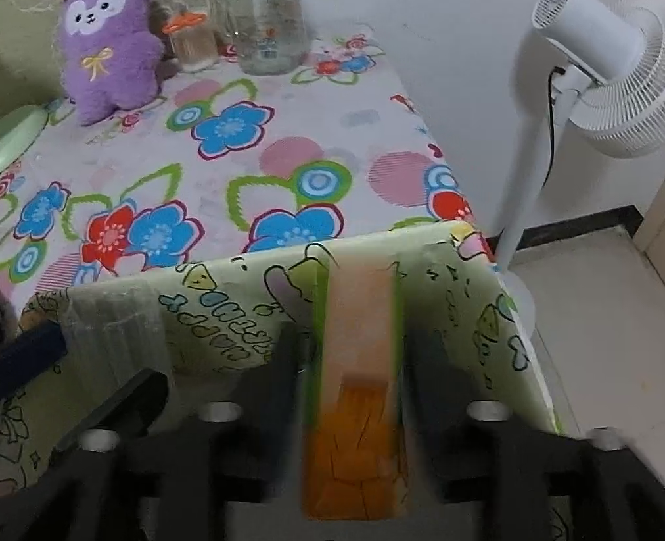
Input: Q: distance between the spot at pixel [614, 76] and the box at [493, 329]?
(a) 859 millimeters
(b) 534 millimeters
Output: b
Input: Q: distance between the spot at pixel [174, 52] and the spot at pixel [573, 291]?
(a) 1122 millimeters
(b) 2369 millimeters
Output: a
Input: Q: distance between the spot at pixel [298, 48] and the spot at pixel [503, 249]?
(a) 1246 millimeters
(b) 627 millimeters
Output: b
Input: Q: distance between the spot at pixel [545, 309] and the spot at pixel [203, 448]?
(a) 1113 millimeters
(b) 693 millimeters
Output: a
